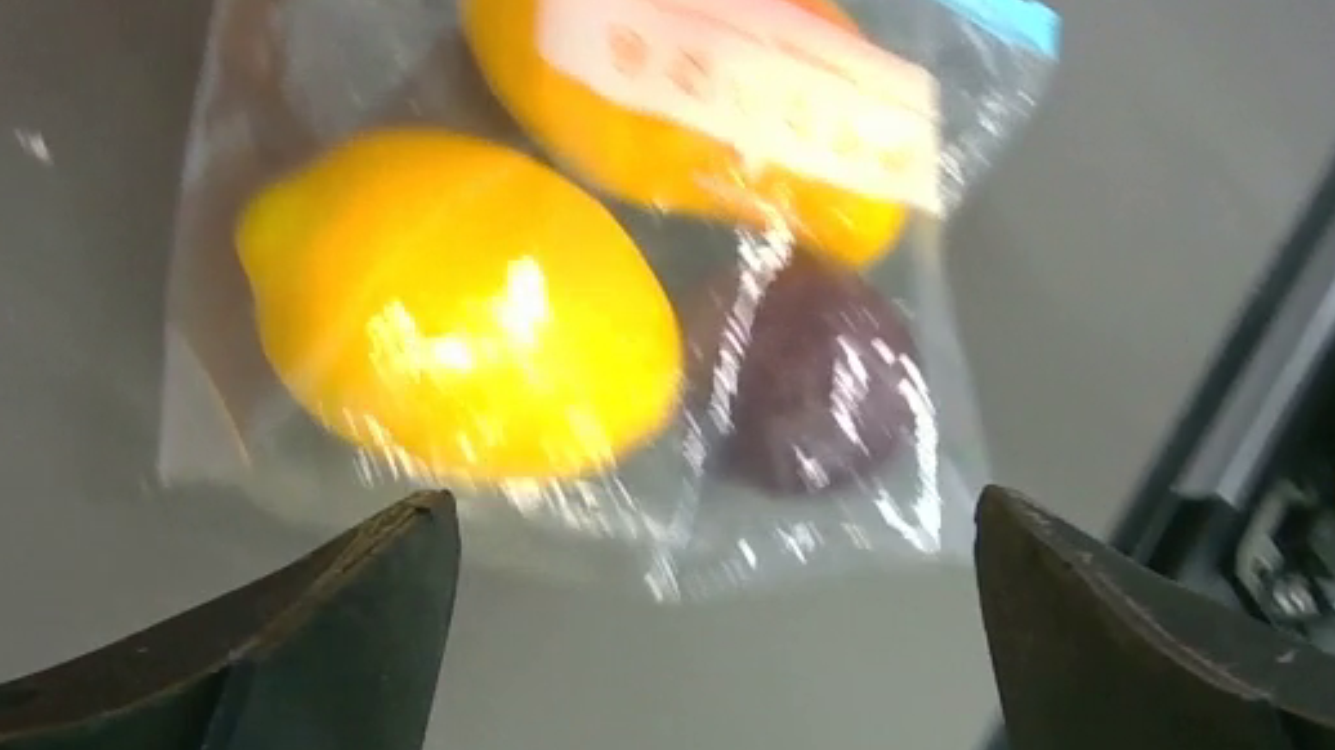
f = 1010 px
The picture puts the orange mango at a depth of twenty centimetres.
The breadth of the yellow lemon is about seven centimetres.
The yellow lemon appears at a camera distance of eighteen centimetres.
